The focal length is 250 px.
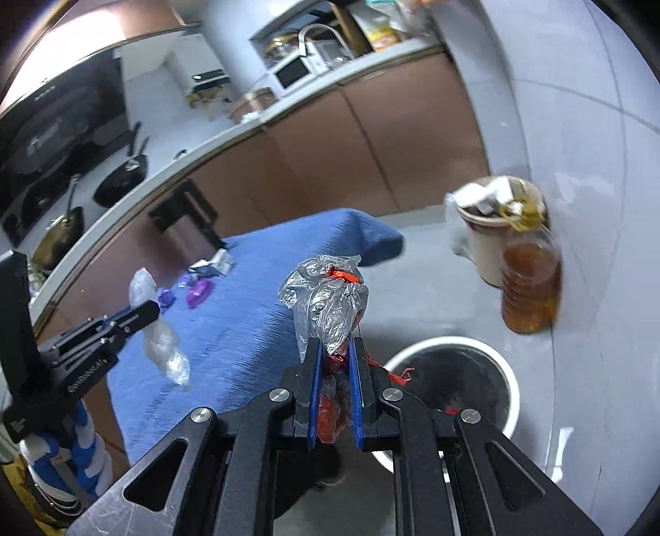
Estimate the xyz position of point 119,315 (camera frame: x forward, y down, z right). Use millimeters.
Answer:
(145, 27, -168)

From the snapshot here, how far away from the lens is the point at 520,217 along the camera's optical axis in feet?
1.357

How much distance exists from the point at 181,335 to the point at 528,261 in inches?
29.96

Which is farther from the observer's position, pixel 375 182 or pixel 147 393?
pixel 375 182

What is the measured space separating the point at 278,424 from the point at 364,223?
0.436 meters

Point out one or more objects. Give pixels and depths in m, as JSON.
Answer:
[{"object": "oil bottle", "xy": [530, 285], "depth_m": 0.444}]

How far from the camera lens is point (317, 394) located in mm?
81

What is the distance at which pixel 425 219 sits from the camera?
110.1cm

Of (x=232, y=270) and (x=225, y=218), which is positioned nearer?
(x=232, y=270)

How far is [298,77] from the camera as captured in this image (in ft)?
4.010

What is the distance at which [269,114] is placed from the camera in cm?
98.7

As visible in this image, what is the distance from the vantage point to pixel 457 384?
434 millimetres

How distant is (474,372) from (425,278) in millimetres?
558

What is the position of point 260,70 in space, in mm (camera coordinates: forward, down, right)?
(1246, -1442, -514)

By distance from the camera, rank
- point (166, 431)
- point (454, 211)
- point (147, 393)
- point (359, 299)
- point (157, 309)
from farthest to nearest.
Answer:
1. point (454, 211)
2. point (147, 393)
3. point (166, 431)
4. point (157, 309)
5. point (359, 299)

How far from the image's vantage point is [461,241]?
836 millimetres

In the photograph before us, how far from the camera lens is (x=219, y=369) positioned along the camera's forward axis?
0.288 metres

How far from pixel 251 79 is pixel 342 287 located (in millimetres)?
1939
